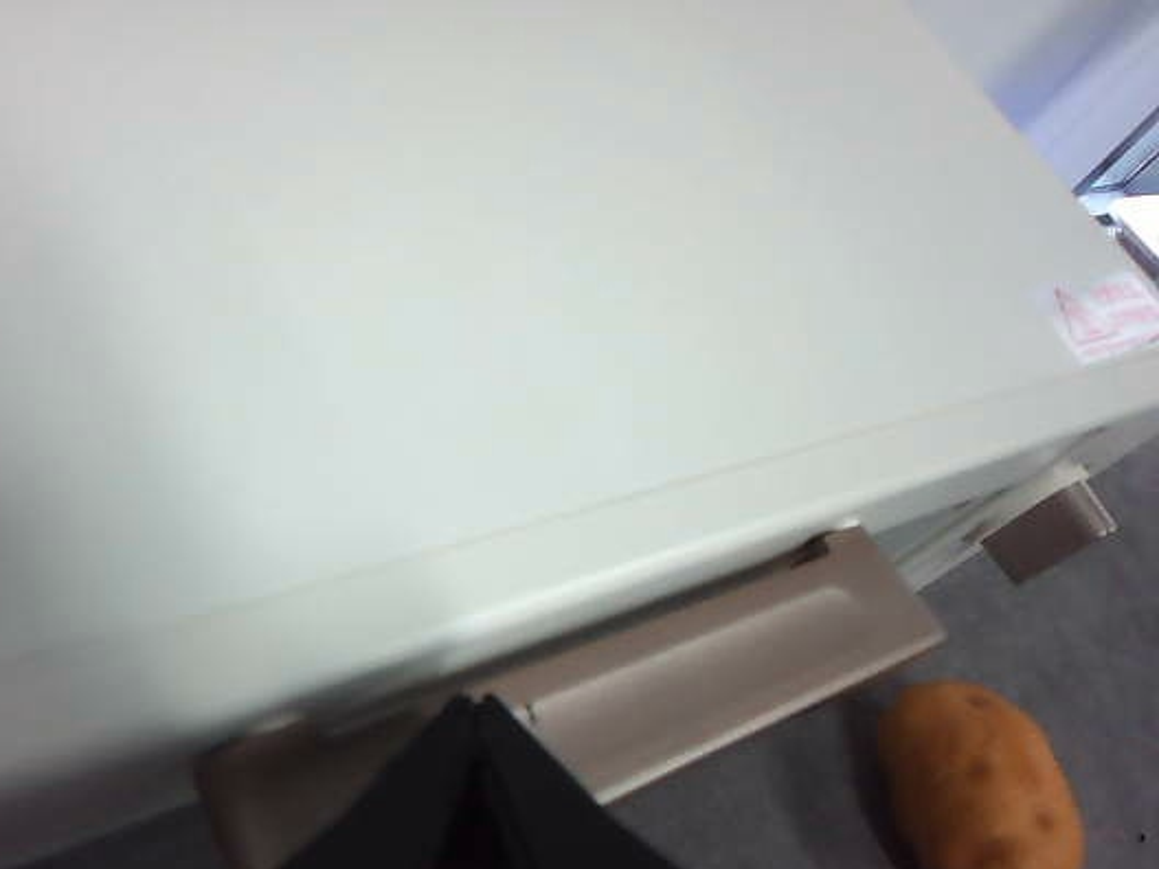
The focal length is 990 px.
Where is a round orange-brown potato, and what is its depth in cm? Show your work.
Position in the image: (980, 791)
Edges: (904, 836), (1057, 763)
Size in pixels = sqrt((1057 - 904)^2 + (836 - 763)^2) = 170 px
Real size ≈ 6.1 cm
Distance = focal length * real size / size in pixels = 990 * 6.1 / 170 = 35.5 cm
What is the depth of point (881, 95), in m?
0.273
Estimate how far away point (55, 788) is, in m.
0.115
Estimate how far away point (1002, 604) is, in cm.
50.2
